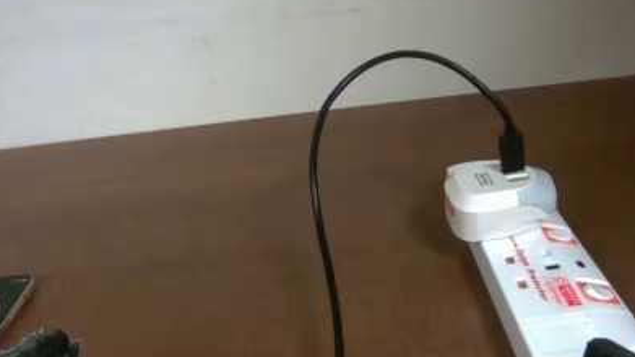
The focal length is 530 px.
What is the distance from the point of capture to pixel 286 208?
0.452m

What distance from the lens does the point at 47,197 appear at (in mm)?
519

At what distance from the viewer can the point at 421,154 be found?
19.85 inches

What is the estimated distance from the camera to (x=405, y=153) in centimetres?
51.1

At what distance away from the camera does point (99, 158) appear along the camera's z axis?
1.909 ft

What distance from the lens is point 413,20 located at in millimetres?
573

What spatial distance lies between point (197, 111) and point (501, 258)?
407 mm

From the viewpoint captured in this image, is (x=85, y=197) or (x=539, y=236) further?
(x=85, y=197)

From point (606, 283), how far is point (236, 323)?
0.745 feet

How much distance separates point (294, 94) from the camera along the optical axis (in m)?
0.612

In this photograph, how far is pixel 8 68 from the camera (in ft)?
1.918

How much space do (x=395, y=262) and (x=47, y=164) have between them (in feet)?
1.350

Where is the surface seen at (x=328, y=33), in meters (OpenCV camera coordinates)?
(0.013, -0.160, 0.577)

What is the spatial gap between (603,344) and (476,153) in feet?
1.391

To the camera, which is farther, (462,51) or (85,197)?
(462,51)

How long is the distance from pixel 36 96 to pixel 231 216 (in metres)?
0.313

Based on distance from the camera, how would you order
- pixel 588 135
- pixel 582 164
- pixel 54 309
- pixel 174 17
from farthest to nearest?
pixel 174 17 > pixel 588 135 > pixel 582 164 > pixel 54 309

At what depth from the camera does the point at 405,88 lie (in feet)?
2.014

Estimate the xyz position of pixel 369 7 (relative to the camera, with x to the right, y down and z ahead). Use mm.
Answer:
(57, -185, 564)

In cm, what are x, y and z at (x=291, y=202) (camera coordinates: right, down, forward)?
(-2.2, 2.0, 45.9)

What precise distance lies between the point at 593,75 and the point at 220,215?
0.465 m

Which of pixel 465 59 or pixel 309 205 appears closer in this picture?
pixel 309 205

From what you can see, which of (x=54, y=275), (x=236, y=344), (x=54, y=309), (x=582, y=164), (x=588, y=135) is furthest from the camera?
(x=588, y=135)
